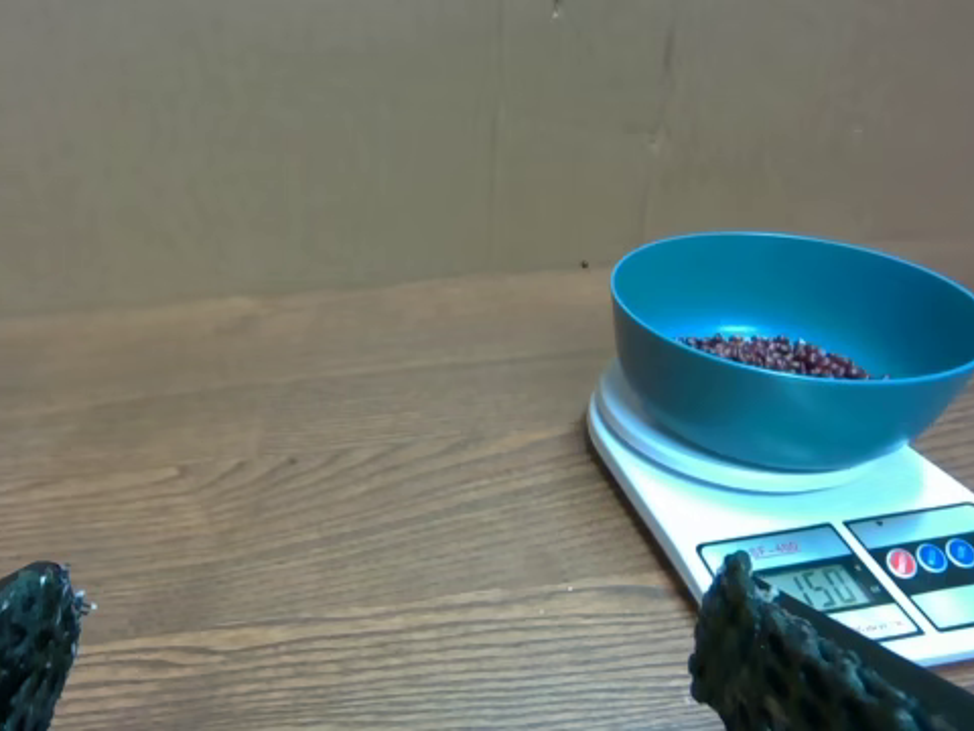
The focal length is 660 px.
Between the bright blue bowl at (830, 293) and the scale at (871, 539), the closer to the fingers is the scale.
The side-to-side move that centers the gripper on the display is 0.181 meters right.
Along where the gripper points, the separation between its tips and the display is 0.139 meters.
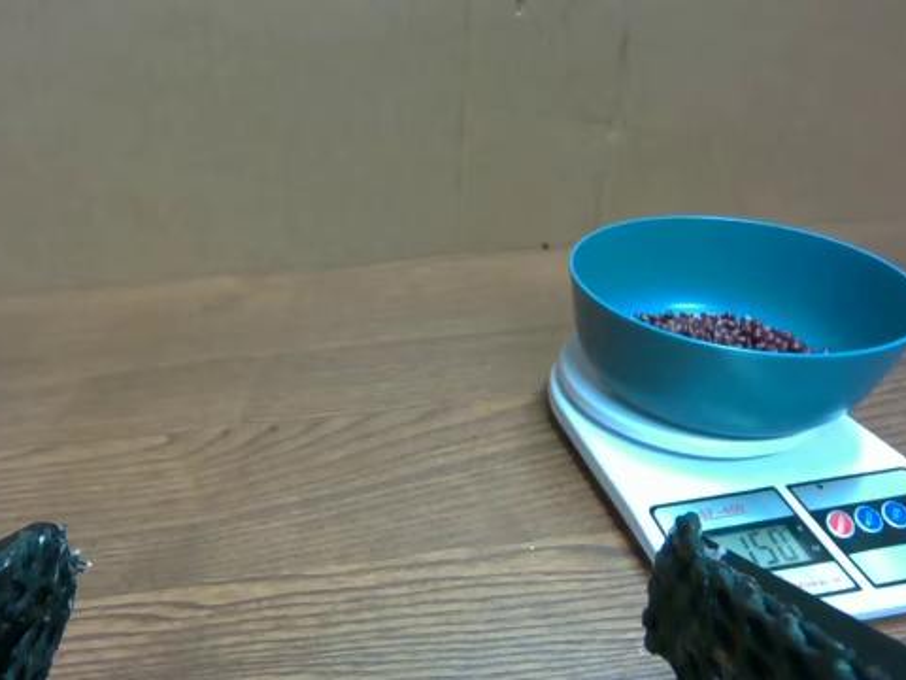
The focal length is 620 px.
Between the bright blue bowl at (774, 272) and the display, the closer to the fingers is the display.
The side-to-side move that centers the gripper on the scale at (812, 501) is 0.213 meters right.
Along where the gripper points, the separation between its tips and the scale is 0.160 meters.
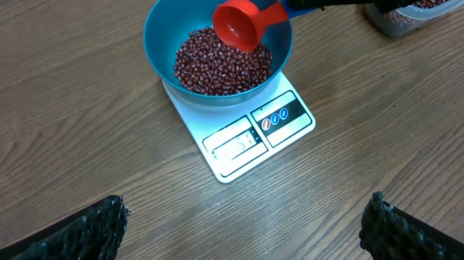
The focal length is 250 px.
Between the scale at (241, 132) and the blue bowl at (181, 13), the closer to the fingers is the scale.
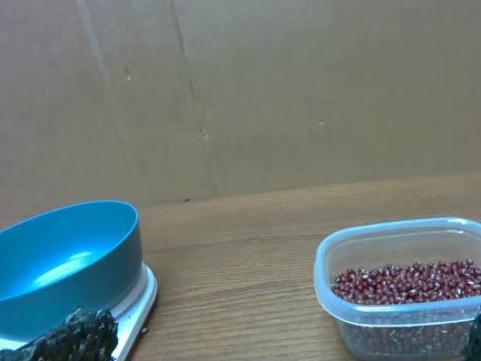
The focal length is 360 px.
Between the blue bowl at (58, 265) and the white scale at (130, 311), the closer to the fingers is the white scale.
